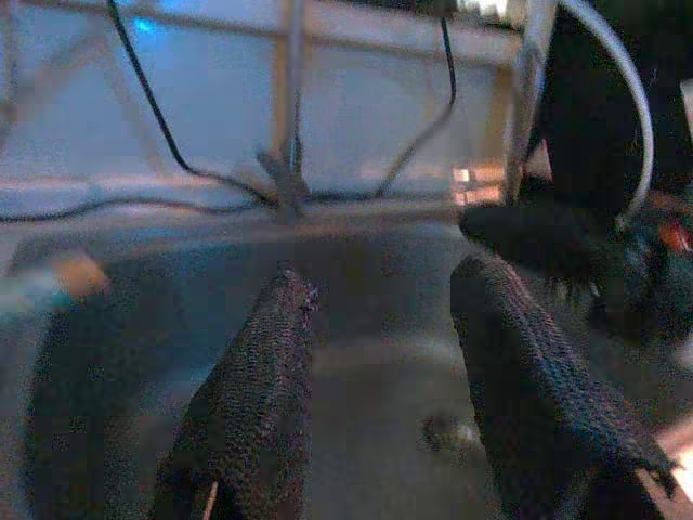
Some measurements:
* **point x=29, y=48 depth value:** 0.383 metres.
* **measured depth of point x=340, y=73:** 0.517 metres.
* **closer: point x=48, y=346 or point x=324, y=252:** Point x=48, y=346.
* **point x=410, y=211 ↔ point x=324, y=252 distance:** 0.140 metres.
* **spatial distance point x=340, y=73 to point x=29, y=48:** 0.303 metres.
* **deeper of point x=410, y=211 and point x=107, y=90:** Point x=410, y=211.
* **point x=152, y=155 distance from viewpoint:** 0.462 metres.
